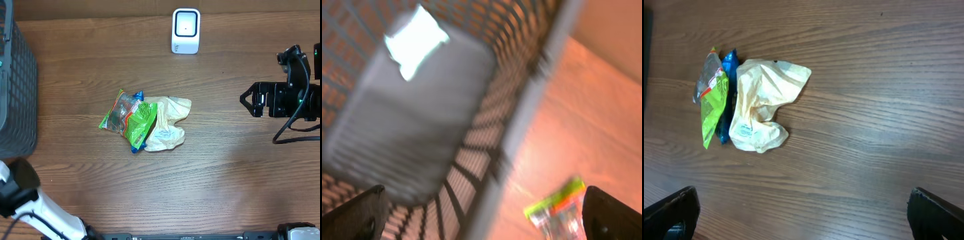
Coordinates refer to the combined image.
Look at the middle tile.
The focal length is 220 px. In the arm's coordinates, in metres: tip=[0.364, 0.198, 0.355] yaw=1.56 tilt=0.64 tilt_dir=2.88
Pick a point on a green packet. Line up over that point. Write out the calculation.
Green packet: at (559, 206)
Spot straight below the gripper: (450, 165)
Offset right in the image ≈ 0.239 m
Offset up in the image ≈ -0.091 m
Image right, in the arm's axes = (cos(yaw), sin(yaw)) = (cos(1.56), sin(1.56)) = (0.011, 1.000)
Image up, in the arm's axes = (-sin(yaw), cos(yaw)) = (-1.000, 0.011)
Move = offset right × image right + offset up × image up = 0.239 × (0.011, 1.000) + (-0.091) × (-1.000, 0.011) = (0.094, 0.238) m
Goal = tip + move = (0.364, 0.198) + (0.094, 0.238) = (0.458, 0.436) m
Length of the move = √(0.094² + 0.238²) = 0.256 m
Lined up to begin with (within 0.02 m)? 0.256 ≥ 0.02, so no
